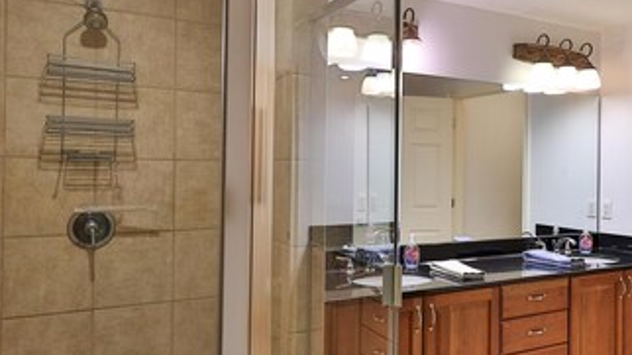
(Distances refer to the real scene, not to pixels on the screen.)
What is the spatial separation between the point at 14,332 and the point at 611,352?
270 centimetres

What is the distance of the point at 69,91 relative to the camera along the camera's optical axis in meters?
1.94

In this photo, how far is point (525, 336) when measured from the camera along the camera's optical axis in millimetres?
2414

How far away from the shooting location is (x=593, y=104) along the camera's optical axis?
10.6 feet

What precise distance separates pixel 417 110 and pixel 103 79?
1.53m

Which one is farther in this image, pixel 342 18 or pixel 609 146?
pixel 609 146

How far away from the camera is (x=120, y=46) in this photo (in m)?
1.96

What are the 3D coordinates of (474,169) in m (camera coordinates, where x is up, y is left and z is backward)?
(0.05, -0.91, -2.92)

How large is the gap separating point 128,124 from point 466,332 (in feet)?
5.28

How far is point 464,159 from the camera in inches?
113

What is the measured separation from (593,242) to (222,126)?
305 cm

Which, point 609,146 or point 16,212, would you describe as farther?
point 609,146

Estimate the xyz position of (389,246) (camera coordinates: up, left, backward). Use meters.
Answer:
(-0.23, -0.26, -1.79)

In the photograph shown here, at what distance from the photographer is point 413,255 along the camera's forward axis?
261 centimetres

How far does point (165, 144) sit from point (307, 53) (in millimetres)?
779

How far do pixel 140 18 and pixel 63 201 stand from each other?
69 centimetres

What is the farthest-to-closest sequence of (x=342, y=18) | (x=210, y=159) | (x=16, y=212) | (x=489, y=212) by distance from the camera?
(x=489, y=212) > (x=16, y=212) > (x=342, y=18) > (x=210, y=159)

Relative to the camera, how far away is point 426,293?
86.4 inches

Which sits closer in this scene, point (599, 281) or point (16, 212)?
point (16, 212)

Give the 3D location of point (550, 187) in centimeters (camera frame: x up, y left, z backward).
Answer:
(-6, -149, -315)

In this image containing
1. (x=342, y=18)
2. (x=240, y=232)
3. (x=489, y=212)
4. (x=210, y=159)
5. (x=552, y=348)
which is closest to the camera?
(x=240, y=232)

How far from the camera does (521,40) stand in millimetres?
3059

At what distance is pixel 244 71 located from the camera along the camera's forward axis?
83cm
